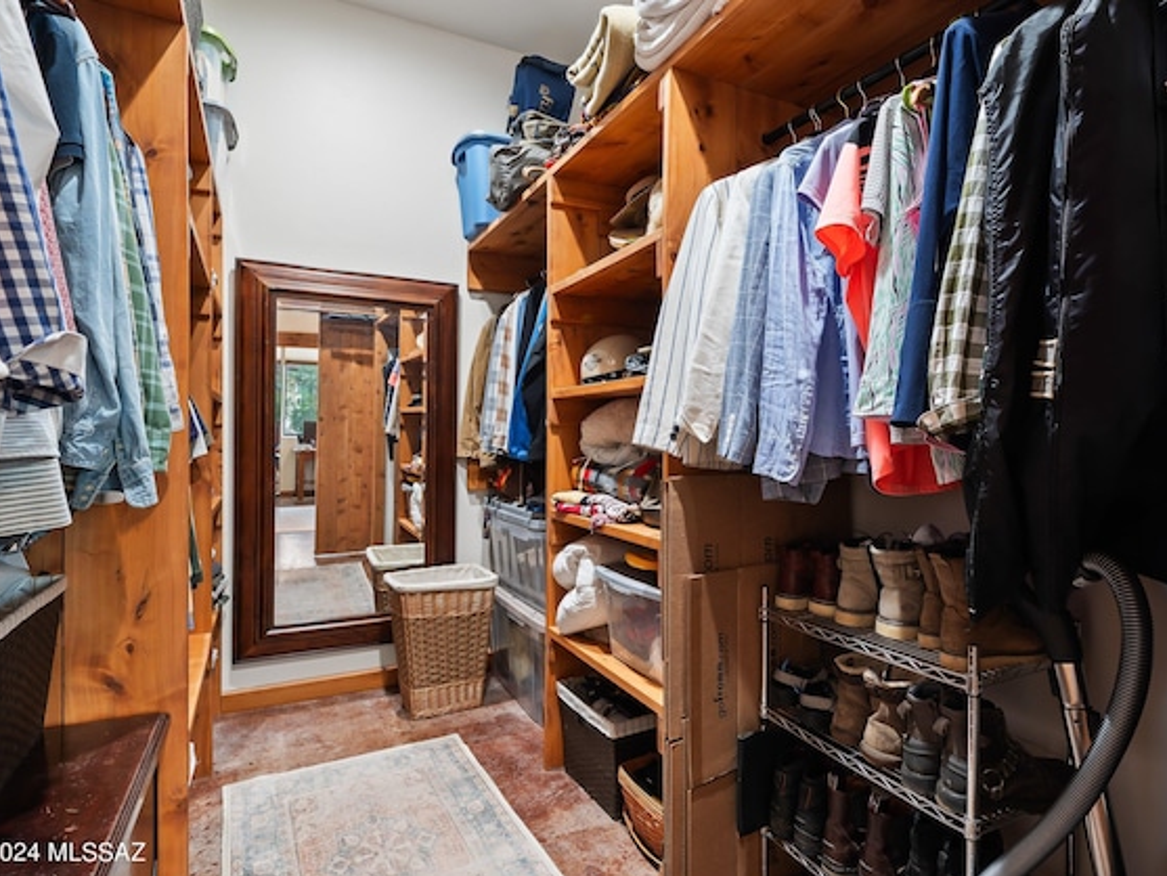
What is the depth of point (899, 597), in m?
1.27
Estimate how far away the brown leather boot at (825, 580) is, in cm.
148.0
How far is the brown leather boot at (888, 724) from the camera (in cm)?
131.2
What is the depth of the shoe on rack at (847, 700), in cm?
141.3
